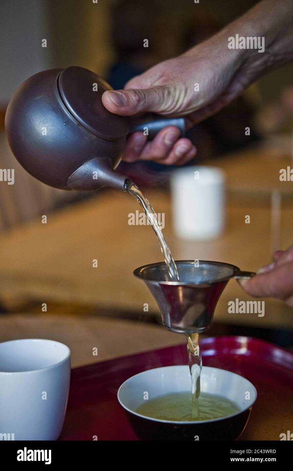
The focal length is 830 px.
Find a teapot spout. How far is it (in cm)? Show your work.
Position in the image: (97, 176)
Edge pixels: (68, 176), (129, 178)
Size in the image = √((129 - 68)² + (178 - 176)²) = 61 px
Physical size ≈ 4.9 cm
Depth = focal length × physical size / size in the image = 830 × 4.9 / 61 = 66.7 cm
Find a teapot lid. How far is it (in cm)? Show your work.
Position in the image: (90, 103)
Edge pixels: (64, 69), (119, 138)
Size in the image = √((119 - 64)² + (138 - 69)²) = 88 px
Physical size ≈ 7.0 cm
Depth = focal length × physical size / size in the image = 830 × 7.0 / 88 = 66.0 cm
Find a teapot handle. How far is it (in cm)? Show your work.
Position in the image: (156, 124)
Edge pixels: (130, 125), (184, 123)
Size in the image = √((184 - 130)² + (125 - 123)²) = 54 px
Physical size ≈ 5.1 cm
Depth = focal length × physical size / size in the image = 830 × 5.1 / 54 = 78.4 cm
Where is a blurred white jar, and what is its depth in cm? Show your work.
Position in the image: (198, 202)
Edge pixels: (198, 166), (198, 238)
Size in the image = 238 - 166 = 72 px
Physical size ≈ 10.8 cm
Depth = focal length × physical size / size in the image = 830 × 10.8 / 72 = 124.5 cm
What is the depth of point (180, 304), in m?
0.603
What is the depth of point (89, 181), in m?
0.669
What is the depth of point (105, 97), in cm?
66.4
